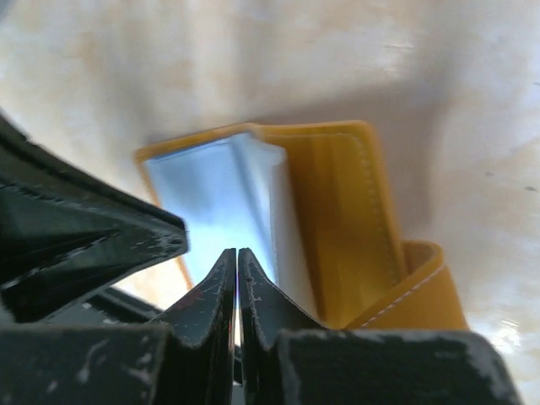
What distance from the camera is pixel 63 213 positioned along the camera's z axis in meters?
0.140

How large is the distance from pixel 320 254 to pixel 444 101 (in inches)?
2.90

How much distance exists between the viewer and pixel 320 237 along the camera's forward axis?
153mm

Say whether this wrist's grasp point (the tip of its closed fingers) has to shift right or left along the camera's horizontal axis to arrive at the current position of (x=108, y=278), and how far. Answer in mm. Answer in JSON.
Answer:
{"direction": "left", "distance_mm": 60}

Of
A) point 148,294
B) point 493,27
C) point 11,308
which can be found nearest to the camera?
point 493,27

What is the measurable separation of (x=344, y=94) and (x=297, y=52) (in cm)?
2.5

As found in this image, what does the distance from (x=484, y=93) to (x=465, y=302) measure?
0.084m

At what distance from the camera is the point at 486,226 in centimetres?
13.9

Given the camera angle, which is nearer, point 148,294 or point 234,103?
point 234,103

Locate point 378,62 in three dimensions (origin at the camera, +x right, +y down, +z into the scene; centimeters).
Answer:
(3.9, -5.0, 13.3)

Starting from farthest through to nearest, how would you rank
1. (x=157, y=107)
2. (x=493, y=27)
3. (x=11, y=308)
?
1. (x=157, y=107)
2. (x=11, y=308)
3. (x=493, y=27)

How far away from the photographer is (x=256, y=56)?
153 millimetres

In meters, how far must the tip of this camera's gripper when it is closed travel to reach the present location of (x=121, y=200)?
0.057

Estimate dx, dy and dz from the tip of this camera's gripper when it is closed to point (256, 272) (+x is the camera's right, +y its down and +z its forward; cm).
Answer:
(0.9, 0.0, -3.5)

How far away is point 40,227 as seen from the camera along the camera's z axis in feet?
0.452

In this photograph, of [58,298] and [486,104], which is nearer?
[486,104]

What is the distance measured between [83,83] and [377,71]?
168 millimetres

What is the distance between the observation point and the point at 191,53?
166mm

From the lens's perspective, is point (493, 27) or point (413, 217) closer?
point (493, 27)

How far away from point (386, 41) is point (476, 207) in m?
0.069

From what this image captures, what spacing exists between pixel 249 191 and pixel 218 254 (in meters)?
0.048

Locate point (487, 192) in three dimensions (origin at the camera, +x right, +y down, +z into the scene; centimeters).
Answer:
(7.7, -0.3, 13.4)

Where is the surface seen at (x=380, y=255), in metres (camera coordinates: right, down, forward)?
(0.041, 0.020, 0.138)

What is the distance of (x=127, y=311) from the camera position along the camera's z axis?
29.8cm

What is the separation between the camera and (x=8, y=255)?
137mm

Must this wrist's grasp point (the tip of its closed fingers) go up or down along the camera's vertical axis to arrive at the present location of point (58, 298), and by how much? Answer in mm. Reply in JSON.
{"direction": "down", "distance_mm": 20}

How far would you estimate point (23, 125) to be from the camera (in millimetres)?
254
